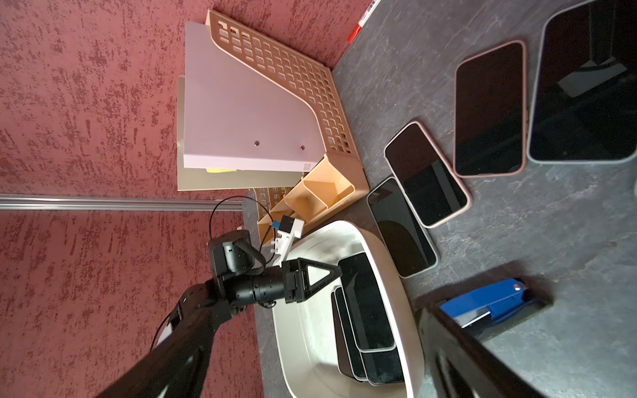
For this image, determine the depth of the topmost phone at (365, 302).
~391 millimetres
Which direction and how far sideways to align the fingertips with the topmost phone at (365, 302)?
87 millimetres to the right
